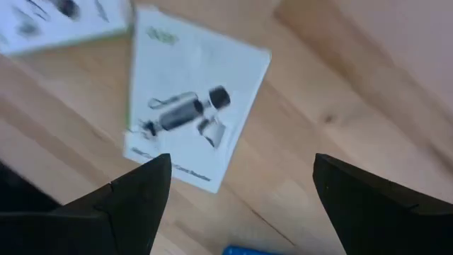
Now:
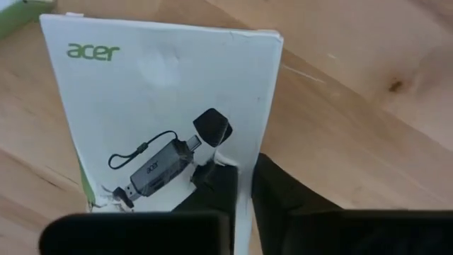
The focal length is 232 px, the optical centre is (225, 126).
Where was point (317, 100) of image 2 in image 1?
[284, 117]
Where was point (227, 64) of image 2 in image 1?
[236, 88]
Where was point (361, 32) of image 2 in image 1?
[313, 86]
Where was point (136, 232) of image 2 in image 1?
on the gripper
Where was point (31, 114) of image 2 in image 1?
[101, 89]
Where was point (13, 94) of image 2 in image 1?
[93, 75]
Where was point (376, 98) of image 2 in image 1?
[317, 123]
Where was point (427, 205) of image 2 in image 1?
hidden
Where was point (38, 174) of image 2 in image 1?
[92, 129]
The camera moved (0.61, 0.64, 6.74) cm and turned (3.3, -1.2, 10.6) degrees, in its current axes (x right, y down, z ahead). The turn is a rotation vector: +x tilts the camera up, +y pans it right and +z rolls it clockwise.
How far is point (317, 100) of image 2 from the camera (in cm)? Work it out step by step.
Match in image 1: (284, 117)
Lens distortion: small
Corrected for the turn = (284, 117) rotated by (-3.3, 1.2, -10.6) degrees = (288, 119)
Disparity in x = 288 - 317 = -29 px
Pixels from centre = 288 - 225 = 63 px
Depth = (focal length × move right - pixels from centre × move ahead) / disparity = (232 × 0.61 - 63 × 6.74) / (-29) = (141.52 - 424.62) / (-29) = -283.1 / (-29) = 9.8 cm
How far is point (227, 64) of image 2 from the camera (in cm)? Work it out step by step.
Match in image 1: (236, 88)
Lens distortion: small
Corrected for the turn = (236, 88) rotated by (-3.3, 1.2, -10.6) degrees = (235, 100)
Disparity in y = 100 - 64 = 36 px
Pixels from centre = 100 - 126 = -26 px
Depth = (focal length × move down - pixels from centre × move ahead) / disparity = (232 × 0.64 - (-26) × 6.74) / 36 = (148.48 - (-175.24)) / 36 = 323.72 / 36 = 9.0 cm
